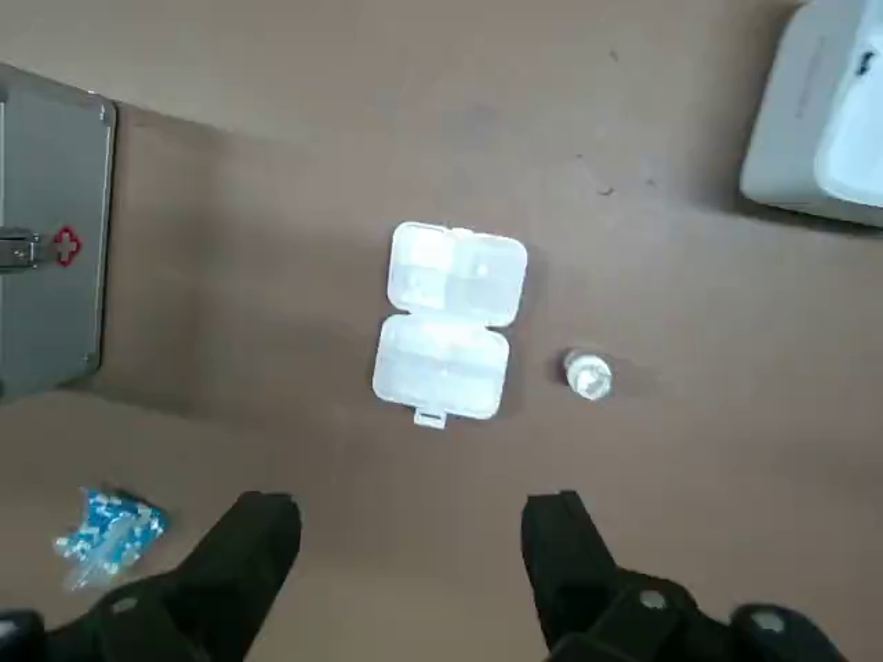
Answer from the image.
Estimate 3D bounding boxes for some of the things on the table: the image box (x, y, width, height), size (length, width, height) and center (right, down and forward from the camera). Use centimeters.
1. small glass vial: [564, 350, 49, 51], [3.4, 3.2, 4.9], [12.0, 3.3, 43.9] cm
2. white plastic container: [373, 222, 154, 207], [16.1, 11.0, 2.8], [0.5, -0.4, 45.5] cm

